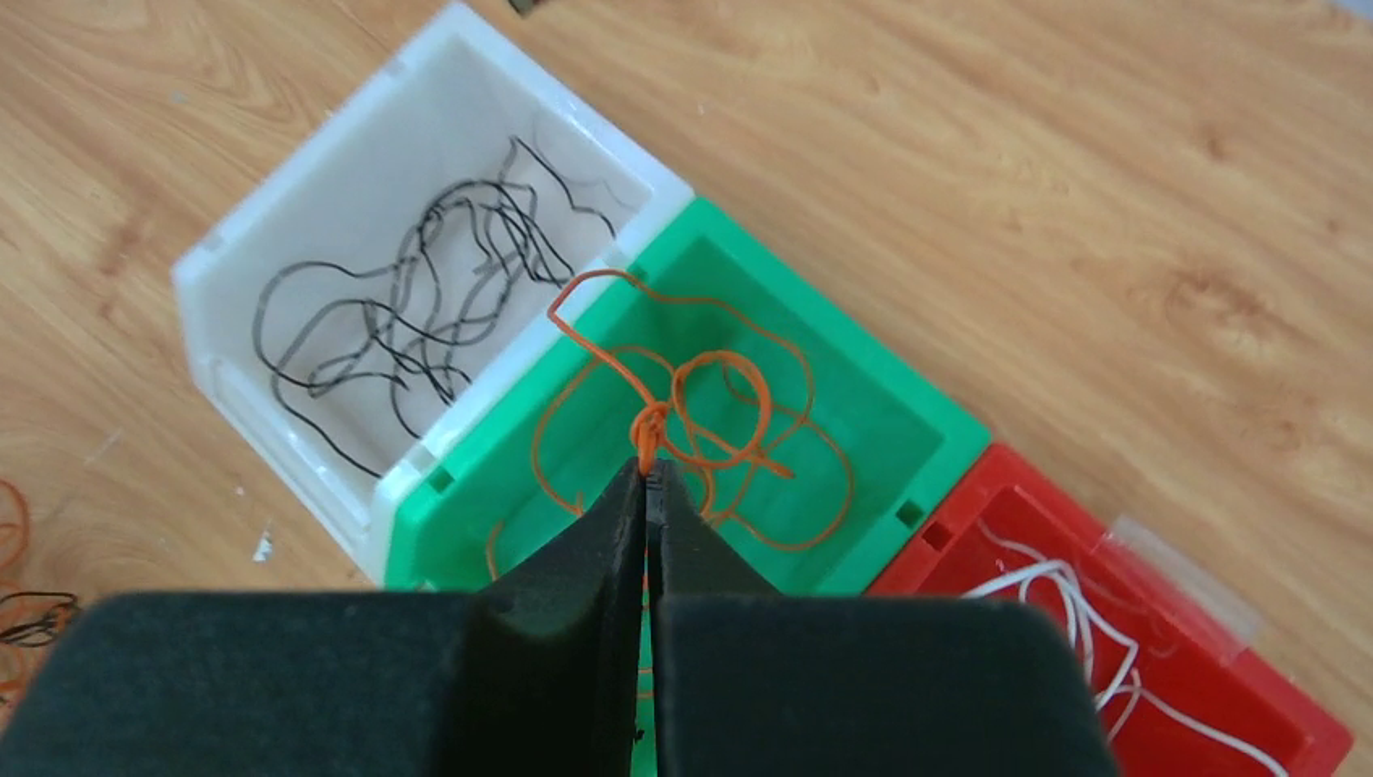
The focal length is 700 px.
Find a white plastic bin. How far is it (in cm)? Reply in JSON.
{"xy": [460, 101], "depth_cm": 27.0}
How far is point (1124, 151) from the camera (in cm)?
30.1
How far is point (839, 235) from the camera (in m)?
0.305
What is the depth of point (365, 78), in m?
0.341
